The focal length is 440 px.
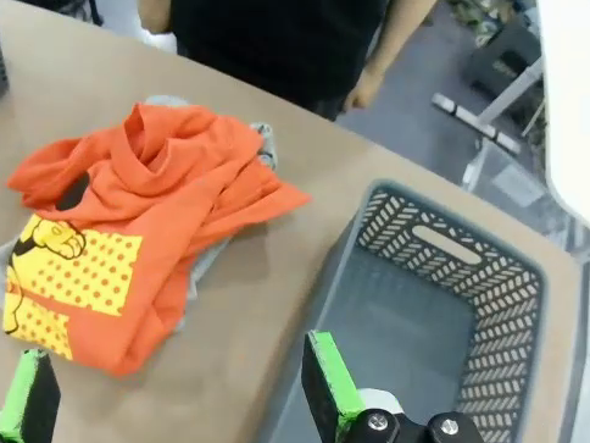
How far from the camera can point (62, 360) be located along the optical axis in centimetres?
37.8

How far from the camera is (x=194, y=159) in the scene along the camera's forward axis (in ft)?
1.33

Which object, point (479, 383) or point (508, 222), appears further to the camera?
point (508, 222)

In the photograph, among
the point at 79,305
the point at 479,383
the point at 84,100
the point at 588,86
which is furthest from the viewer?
the point at 588,86

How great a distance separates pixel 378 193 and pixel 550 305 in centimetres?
35.1

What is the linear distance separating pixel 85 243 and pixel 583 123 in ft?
3.14

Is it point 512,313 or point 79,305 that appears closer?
point 79,305

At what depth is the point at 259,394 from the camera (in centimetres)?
41.6

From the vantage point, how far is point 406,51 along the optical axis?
209.2 centimetres

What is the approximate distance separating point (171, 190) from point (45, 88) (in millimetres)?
268

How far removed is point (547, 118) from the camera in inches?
30.52

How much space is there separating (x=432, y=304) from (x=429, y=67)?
1884 millimetres

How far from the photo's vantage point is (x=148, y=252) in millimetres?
367

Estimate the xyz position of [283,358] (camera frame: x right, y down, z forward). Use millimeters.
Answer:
(-11, 139, 438)

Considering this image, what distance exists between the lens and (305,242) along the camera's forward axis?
1.636 feet

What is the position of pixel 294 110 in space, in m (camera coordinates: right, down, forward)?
(0.000, -0.146, 0.572)

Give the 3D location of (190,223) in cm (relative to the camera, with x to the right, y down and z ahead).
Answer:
(-9.3, 0.2, 39.1)

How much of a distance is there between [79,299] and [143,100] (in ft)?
0.93

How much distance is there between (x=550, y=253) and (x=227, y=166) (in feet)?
1.63

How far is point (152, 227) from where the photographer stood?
1.235ft

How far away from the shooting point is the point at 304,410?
417 mm

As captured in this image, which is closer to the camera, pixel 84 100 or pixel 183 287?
pixel 183 287

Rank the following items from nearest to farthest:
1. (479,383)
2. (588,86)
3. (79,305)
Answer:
(79,305) → (479,383) → (588,86)
